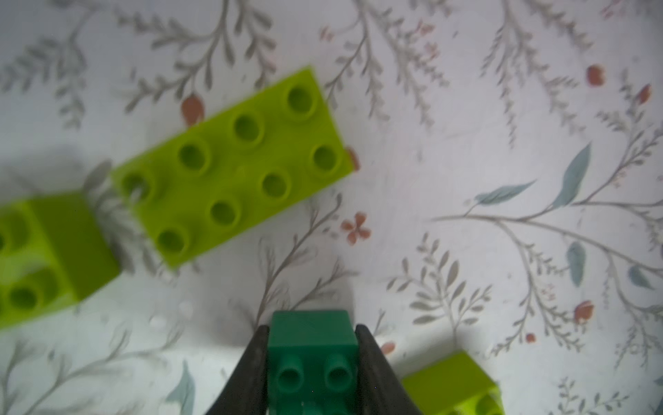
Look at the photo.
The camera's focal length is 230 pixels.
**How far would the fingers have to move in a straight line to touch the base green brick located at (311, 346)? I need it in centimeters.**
Roughly 2.4 cm.

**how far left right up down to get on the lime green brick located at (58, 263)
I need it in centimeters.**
Left by 7.3 cm / up by 4.4 cm.

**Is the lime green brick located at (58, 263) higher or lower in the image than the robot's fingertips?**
Higher.

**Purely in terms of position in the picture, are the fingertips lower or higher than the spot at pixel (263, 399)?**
Higher.

